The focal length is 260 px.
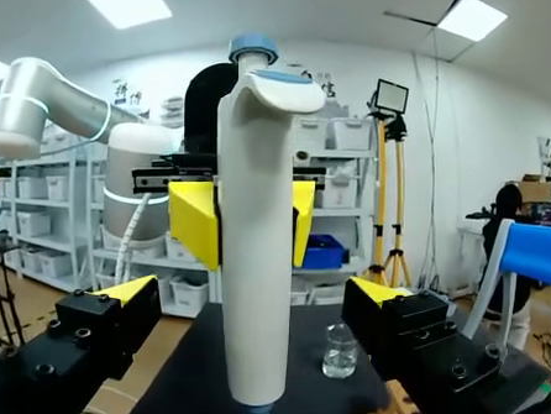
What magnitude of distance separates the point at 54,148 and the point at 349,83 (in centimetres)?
301.7

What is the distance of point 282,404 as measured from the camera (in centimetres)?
30.9

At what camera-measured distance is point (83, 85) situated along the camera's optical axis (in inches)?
90.61

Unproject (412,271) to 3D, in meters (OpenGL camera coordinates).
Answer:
(1.410, -0.675, -2.370)

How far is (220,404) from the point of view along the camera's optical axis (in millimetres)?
299

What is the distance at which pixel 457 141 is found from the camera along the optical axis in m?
2.315

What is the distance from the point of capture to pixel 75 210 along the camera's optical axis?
211.2 cm

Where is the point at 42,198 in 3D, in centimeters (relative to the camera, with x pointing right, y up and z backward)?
(-256.1, 4.0, -203.1)

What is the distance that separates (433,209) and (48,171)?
430.3 cm

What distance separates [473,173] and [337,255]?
2.027 meters

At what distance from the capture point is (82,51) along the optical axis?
1.899 metres

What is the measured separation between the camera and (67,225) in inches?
91.91

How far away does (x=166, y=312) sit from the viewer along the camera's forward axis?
189.6cm

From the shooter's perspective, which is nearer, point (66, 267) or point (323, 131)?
point (323, 131)

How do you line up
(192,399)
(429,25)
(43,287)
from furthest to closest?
(43,287), (429,25), (192,399)

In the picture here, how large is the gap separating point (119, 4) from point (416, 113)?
2979 millimetres

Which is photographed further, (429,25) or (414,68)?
(414,68)

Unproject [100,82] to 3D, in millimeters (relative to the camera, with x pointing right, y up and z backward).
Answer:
(-2041, 1450, -2301)

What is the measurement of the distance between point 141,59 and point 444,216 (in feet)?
12.199

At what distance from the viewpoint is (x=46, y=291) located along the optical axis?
1.852m

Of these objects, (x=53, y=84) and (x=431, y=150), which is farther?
(x=431, y=150)

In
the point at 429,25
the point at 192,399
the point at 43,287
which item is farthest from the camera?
the point at 43,287

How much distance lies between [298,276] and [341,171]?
96.5 cm
